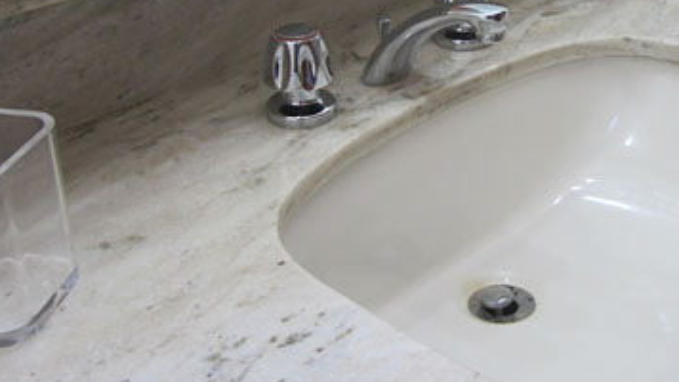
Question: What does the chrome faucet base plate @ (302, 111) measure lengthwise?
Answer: 2.0 inches

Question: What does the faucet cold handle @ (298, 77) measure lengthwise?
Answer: 3.1 inches

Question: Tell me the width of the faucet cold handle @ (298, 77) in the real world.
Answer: 1.9 inches

